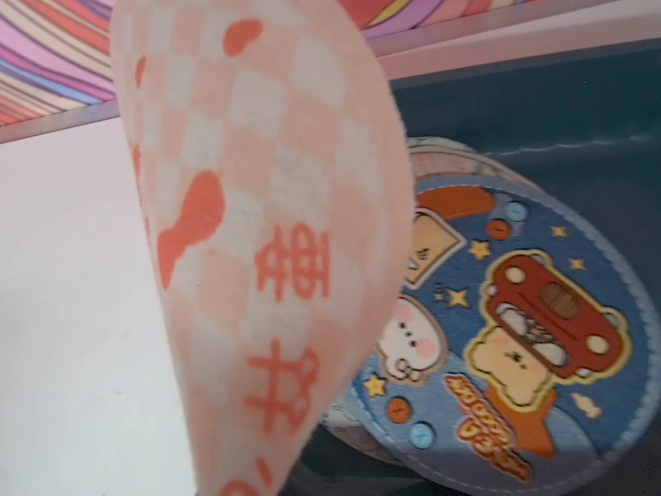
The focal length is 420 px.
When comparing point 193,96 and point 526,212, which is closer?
point 193,96

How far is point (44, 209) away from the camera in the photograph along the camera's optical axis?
0.328m

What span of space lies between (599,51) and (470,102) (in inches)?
2.76

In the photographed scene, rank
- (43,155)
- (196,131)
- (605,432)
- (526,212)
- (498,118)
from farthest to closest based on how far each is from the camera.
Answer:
(43,155) > (498,118) > (526,212) > (605,432) > (196,131)

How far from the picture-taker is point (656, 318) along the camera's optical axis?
274 mm

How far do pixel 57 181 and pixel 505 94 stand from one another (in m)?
0.359

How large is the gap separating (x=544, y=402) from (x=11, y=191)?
1.416ft

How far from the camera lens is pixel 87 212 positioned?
1.076ft

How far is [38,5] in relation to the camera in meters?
0.290

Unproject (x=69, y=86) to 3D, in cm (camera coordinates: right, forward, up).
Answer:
(-25.3, 36.0, 14.7)

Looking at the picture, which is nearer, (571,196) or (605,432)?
(605,432)

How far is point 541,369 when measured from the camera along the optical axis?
26.1 cm

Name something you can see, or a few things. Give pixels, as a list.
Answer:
- pink checked coaster [262, 234]

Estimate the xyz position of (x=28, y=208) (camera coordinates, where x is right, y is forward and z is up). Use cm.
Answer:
(-27.2, 32.8, 3.3)

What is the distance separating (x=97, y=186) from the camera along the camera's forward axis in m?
0.337

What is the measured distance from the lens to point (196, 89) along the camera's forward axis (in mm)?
98

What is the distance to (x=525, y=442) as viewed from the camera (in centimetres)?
25.3

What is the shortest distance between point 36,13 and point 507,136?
14.71 inches
